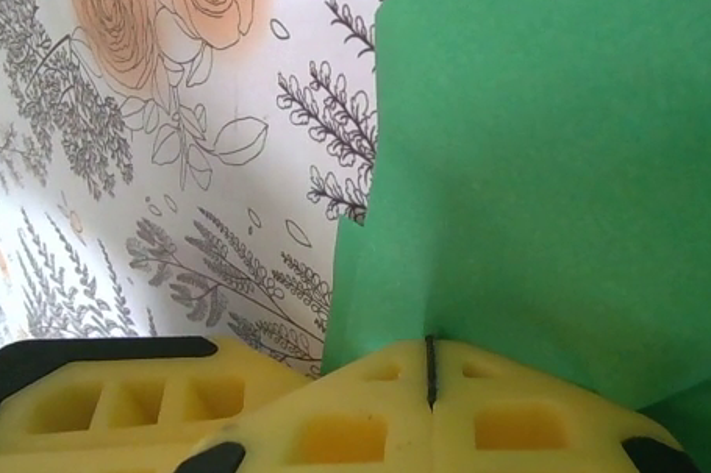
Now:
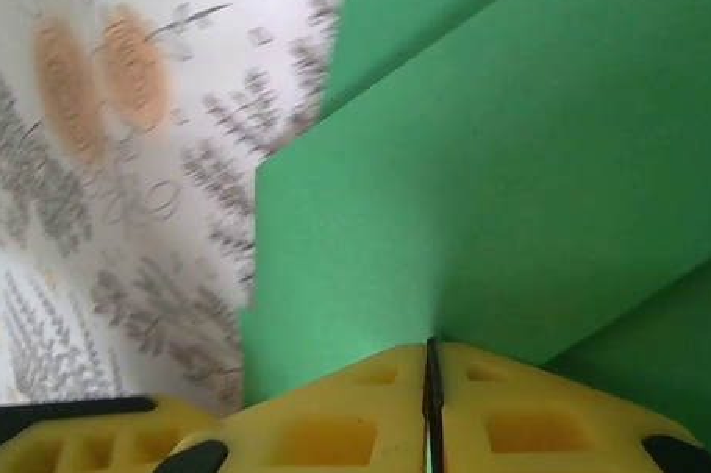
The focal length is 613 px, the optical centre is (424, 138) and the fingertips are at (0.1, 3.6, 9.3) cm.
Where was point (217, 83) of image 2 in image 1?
out of view
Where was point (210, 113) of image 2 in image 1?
[329, 25]
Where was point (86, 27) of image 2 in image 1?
out of view
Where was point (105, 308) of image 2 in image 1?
[145, 263]
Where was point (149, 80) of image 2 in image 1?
out of view
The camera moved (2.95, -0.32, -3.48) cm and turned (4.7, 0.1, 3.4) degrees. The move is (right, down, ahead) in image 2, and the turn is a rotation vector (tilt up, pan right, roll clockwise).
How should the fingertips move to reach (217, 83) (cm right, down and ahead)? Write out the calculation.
Same point in image 1: out of view, so can't triangulate
Depth ≈ 12.0 cm
Right of the camera = (x − centre x) × depth ÷ focal length = (217 − 424) × 12.0 ÷ 613 = -4.1 cm
Down from the camera = (y − centre y) × depth ÷ focal length = (83 − 138) × 12.0 ÷ 613 = -1.1 cm
Offset = (right, down, depth) − fingertips = (-4.1, -1.1, 12.0) − (0.1, 3.6, 9.3) = (-4.2, -4.7, 2.7) cm
Would the fingertips close on that exact spot? no
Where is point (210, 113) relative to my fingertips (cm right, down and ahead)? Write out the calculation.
Same point in image 1: (329, 25)
Lens distortion: small
With the camera's turn undone = (329, 25) rotated by (-4.7, -0.1, -3.4) degrees = (324, 82)
Disparity in x = 324 − 210 = 114 px
Pixels from centre = 324 − 424 = -100 px
Depth = (focal length × move right − pixels from centre × move ahead) ÷ disparity = (613 × 2.95 − (-100) × (-3.48)) ÷ 114 = (1808.35 − 348) ÷ 114 = 1460.35 ÷ 114 = 12.8 cm
Right of the camera = (x − centre x) × depth ÷ focal length = (210 − 424) × 12.8 ÷ 613 = -4.5 cm
Down from the camera = (y − centre y) × depth ÷ focal length = (113 − 138) × 12.8 ÷ 613 = -0.5 cm
Offset = (right, down, depth) − fingertips = (-4.5, -0.5, 12.8) − (0.1, 3.6, 9.3) = (-4.6, -4.1, 3.5) cm
Would the fingertips close on that exact spot? no
